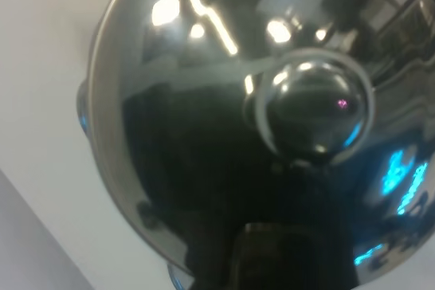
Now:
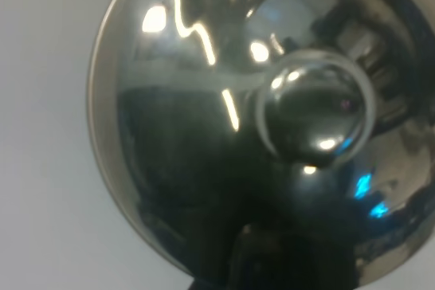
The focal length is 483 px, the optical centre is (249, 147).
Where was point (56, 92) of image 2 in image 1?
out of view
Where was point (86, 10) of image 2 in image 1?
out of view
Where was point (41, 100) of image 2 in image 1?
out of view
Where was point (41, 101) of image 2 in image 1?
out of view
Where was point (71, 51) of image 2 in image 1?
out of view
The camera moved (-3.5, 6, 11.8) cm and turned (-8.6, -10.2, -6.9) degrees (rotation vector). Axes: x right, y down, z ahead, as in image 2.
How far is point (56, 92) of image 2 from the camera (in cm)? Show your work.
Same point in image 1: out of view, so can't triangulate
Estimated depth ≈ 28.9 cm
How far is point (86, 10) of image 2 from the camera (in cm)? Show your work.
Same point in image 1: out of view, so can't triangulate
Estimated depth ≈ 27.3 cm
